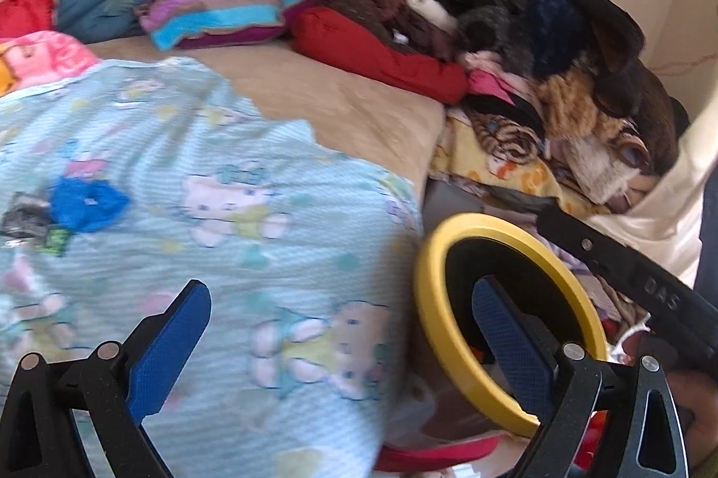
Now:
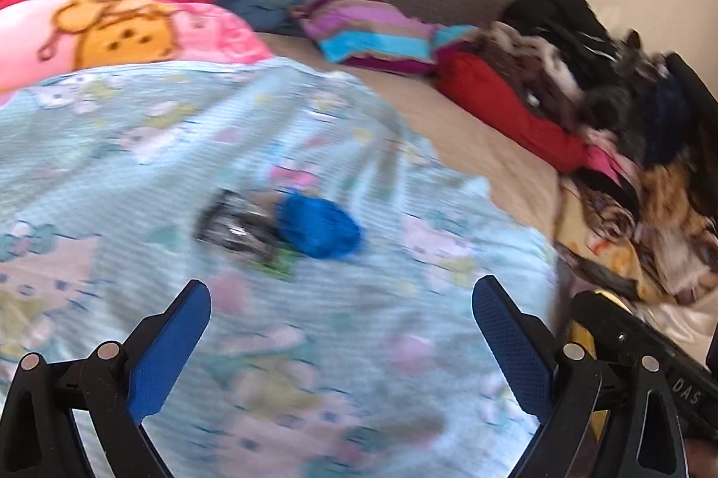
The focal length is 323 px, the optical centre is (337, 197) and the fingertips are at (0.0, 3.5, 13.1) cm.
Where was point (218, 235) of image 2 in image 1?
[10, 229]
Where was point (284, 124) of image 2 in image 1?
[86, 122]
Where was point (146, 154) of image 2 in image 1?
out of view
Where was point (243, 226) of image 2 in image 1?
[25, 217]
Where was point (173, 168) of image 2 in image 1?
out of view
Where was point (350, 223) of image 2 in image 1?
[115, 195]
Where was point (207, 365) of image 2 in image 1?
[2, 333]
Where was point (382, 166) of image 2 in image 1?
[175, 135]
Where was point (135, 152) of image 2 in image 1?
out of view
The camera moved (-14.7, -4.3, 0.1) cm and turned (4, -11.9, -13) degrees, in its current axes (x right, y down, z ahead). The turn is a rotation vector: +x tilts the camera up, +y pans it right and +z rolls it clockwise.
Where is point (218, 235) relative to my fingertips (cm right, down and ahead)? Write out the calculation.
In image 1: (10, 229)
Lens distortion: too large to triangulate
Estimated depth ≈ 20.5 cm
Right of the camera ≈ -7.9 cm
Down from the camera ≈ 2.6 cm
Offset = (right, down, depth) − fingertips = (-7.9, 2.6, 20.5) − (0.0, 3.5, 13.1) = (-7.9, -0.9, 7.4) cm
Between the fingers? no
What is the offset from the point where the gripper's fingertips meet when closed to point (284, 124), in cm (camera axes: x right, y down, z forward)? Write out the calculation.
In image 1: (86, 122)
Lens distortion: too large to triangulate
Estimated depth ≈ 34.7 cm
Right of the camera ≈ -5.9 cm
Down from the camera ≈ -8.1 cm
Offset = (right, down, depth) − fingertips = (-5.9, -8.1, 34.7) − (0.0, 3.5, 13.1) = (-5.9, -11.6, 21.6) cm
Between the fingers? no
